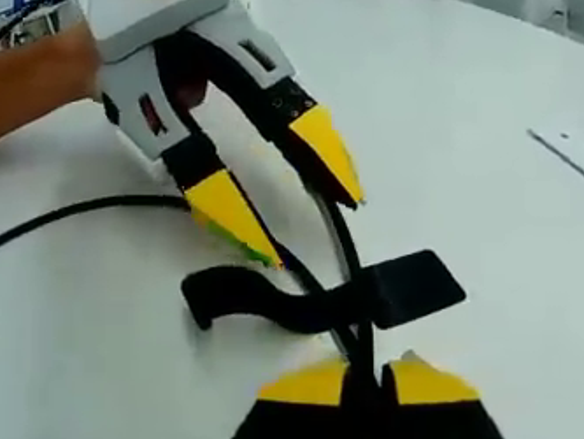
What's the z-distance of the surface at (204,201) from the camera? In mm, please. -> 153 mm
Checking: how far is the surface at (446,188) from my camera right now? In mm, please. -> 214 mm
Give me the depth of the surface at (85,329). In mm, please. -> 150 mm
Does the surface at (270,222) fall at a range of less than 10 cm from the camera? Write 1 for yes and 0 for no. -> 0
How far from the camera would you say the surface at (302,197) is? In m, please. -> 0.216 m
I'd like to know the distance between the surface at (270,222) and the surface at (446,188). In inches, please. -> 4.3 in
